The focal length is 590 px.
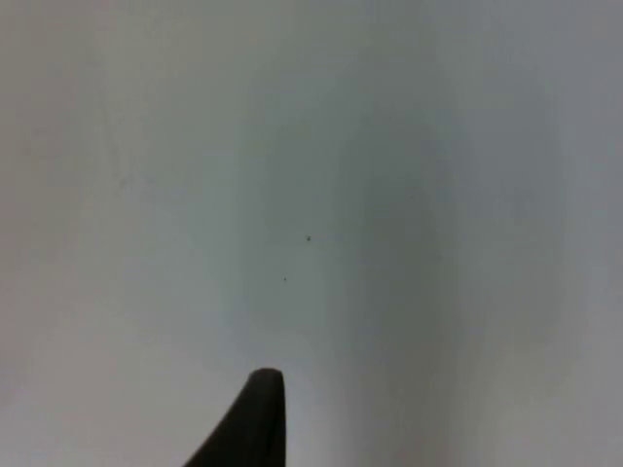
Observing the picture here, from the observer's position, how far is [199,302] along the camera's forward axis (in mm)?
334

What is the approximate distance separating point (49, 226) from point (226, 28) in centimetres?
15.4

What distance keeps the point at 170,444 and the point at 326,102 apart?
21.1 cm

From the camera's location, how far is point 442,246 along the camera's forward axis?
333 millimetres

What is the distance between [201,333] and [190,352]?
12 millimetres

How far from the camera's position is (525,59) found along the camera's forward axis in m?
0.34

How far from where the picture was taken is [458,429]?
0.32 m

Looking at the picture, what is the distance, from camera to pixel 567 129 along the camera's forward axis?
339 millimetres

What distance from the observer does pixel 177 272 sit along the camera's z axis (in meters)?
0.34

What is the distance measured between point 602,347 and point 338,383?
0.14m

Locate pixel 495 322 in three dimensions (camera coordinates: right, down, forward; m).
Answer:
(0.102, 0.040, 0.328)

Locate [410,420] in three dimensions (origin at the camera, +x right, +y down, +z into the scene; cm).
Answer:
(5.4, 9.3, 32.3)

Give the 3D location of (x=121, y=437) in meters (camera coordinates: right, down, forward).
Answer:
(-0.103, 0.102, 0.327)

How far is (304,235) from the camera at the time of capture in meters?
0.34

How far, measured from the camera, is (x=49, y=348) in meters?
0.33

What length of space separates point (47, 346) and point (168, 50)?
0.18 m

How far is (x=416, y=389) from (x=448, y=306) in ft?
0.16

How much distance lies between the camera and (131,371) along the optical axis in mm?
331
